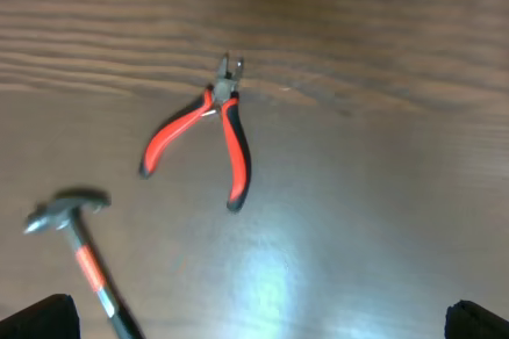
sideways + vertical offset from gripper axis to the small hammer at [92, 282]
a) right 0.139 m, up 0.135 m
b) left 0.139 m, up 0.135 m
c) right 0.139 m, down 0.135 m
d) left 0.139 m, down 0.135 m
d)
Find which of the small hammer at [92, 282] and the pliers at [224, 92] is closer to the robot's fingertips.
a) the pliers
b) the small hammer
a)
